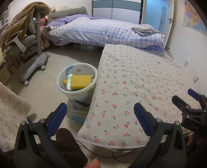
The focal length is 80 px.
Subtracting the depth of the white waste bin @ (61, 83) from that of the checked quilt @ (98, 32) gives 30.1 cm.
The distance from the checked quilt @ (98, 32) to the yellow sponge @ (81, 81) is 56.3 cm.
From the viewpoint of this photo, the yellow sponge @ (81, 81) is 31.3 cm away.
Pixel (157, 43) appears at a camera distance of 42.4 cm.
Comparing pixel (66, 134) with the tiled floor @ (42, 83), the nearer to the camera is pixel (66, 134).
